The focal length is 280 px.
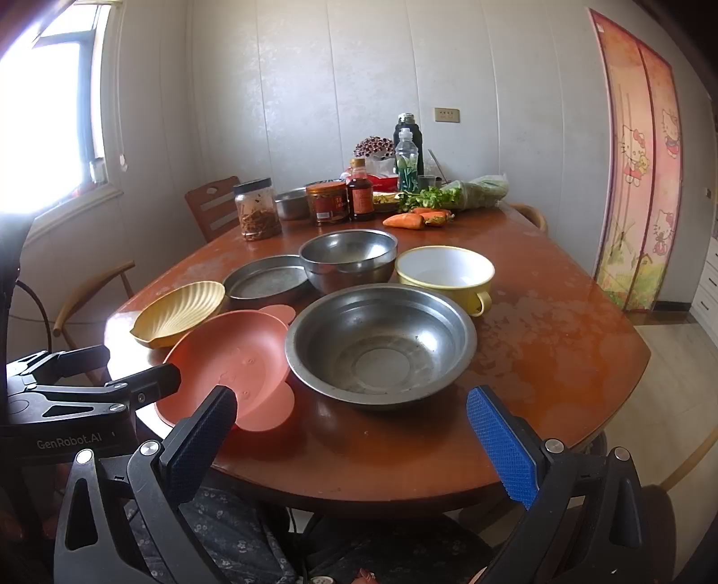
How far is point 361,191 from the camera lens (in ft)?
1.975

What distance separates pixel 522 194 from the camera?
1164mm

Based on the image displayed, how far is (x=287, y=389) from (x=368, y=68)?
1437 millimetres

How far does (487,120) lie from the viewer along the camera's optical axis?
3.293 ft

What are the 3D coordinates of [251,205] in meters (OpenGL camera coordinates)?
(-0.233, 0.229, -0.567)

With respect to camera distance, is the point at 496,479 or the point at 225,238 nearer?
the point at 496,479

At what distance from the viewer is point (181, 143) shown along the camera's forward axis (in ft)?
3.748

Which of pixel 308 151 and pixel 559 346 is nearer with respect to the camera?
pixel 559 346

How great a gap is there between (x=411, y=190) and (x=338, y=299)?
25.55 inches

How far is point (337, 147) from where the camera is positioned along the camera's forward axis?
1.225 metres

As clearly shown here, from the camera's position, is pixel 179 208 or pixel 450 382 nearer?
pixel 450 382

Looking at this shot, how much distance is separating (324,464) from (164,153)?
5.251ft

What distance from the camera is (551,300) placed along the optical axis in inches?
11.61

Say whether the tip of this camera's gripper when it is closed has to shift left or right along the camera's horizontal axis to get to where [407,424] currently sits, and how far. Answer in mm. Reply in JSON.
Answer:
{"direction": "right", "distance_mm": 37}

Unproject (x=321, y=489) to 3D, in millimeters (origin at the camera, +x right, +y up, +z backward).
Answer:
(-21, -115, -146)

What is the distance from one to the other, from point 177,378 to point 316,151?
4.569 ft

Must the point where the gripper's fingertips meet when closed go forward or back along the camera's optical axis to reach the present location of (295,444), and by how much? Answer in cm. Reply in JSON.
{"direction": "forward", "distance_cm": 4.8}

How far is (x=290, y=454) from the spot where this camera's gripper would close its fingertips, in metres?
0.091

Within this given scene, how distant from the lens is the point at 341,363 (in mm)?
240

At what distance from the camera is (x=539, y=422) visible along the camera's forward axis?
16.4 cm

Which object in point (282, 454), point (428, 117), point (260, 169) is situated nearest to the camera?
point (282, 454)

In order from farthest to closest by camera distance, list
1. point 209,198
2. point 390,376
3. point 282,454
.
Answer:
point 209,198 > point 390,376 > point 282,454

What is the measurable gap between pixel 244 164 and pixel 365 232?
4.439 ft

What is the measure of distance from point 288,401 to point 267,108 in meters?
1.526

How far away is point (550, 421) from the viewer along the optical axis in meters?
0.161

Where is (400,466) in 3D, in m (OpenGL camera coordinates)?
(0.030, -0.103, -0.157)

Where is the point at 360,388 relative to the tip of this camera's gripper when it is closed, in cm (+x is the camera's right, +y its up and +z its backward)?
(0.4, -2.9, -8.8)
